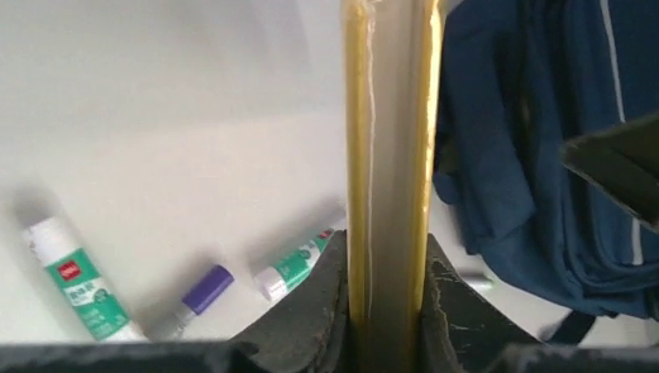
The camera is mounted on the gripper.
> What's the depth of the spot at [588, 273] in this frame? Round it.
17 in.
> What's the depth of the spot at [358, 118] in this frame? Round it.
3 in.
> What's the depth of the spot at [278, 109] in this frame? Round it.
14 in.
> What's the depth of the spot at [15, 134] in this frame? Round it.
12 in.
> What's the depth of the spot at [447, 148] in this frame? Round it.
15 in.
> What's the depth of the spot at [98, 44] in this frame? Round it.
13 in.
